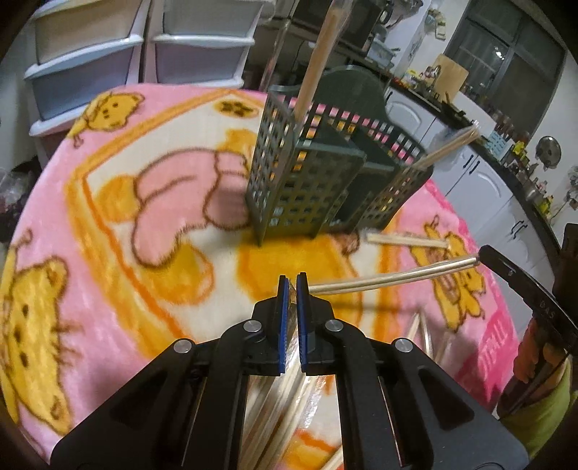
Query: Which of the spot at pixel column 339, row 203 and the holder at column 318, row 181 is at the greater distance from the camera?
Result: spot at pixel column 339, row 203
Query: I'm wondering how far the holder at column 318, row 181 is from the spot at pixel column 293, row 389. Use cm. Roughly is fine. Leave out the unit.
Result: 16
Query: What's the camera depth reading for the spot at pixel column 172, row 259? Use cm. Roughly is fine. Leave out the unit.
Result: 17
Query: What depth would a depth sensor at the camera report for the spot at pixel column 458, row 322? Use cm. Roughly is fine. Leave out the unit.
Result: 22
